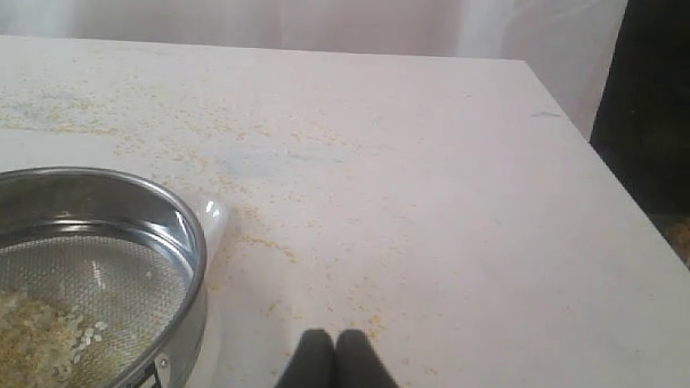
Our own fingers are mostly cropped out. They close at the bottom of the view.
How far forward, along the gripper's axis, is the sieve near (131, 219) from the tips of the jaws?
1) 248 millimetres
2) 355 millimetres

1)

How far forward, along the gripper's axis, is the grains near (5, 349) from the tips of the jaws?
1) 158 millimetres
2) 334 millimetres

1)

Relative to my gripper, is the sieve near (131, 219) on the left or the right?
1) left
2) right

1)

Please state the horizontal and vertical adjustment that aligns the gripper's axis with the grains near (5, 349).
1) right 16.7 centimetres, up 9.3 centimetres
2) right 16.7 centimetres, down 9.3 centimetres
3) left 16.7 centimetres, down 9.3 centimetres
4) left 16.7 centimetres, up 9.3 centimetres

3)

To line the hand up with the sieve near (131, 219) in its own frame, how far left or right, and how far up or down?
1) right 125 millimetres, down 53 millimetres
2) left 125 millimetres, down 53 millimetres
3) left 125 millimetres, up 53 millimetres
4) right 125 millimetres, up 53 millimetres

2)

